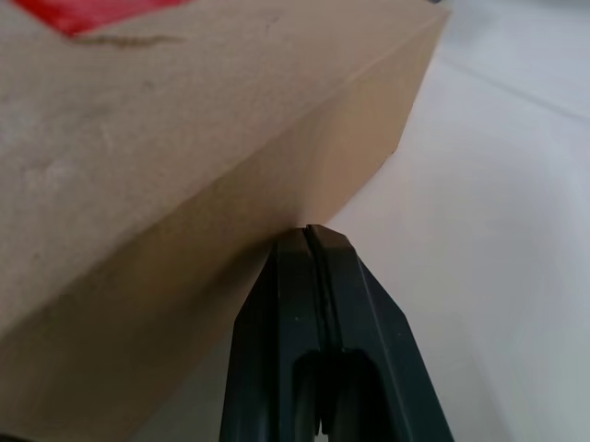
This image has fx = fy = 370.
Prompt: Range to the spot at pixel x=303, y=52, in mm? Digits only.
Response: 77

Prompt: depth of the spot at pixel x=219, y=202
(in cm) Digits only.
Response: 6.0

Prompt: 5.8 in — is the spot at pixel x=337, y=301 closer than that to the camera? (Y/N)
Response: Y

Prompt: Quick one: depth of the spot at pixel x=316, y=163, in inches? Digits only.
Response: 3.2

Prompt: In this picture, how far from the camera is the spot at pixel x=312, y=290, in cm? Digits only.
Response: 6.4

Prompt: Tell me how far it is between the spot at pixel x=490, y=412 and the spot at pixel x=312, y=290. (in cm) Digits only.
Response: 7.6

